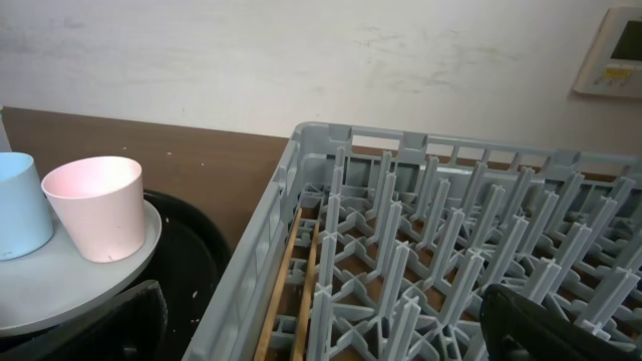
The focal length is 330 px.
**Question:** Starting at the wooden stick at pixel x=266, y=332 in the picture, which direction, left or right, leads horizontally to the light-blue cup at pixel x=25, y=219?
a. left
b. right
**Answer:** a. left

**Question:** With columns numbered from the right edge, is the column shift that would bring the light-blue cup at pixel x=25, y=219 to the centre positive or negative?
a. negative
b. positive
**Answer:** a. negative

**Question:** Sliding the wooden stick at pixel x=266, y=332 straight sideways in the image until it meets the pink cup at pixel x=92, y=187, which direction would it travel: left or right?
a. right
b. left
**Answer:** b. left

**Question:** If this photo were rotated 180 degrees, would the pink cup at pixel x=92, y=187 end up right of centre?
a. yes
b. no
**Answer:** a. yes

